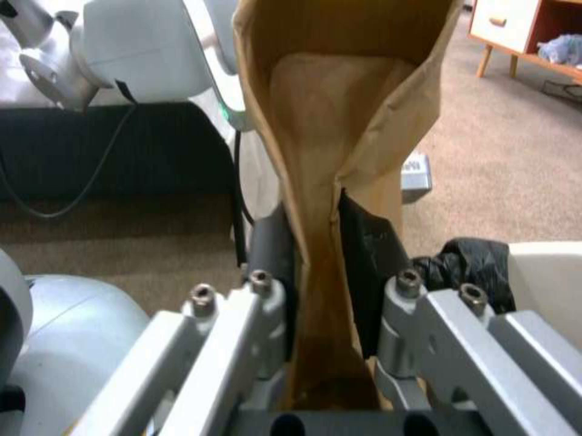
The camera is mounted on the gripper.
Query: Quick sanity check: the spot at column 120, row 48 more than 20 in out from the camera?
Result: No.
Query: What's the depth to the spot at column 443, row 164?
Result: Roughly 111.4 cm.
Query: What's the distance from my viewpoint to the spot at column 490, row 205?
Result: Roughly 93.0 cm.
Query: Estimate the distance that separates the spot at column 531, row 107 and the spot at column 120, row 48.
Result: Roughly 183.5 cm.
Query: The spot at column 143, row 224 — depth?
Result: Roughly 90.3 cm.
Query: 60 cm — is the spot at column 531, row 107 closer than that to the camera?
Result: No.
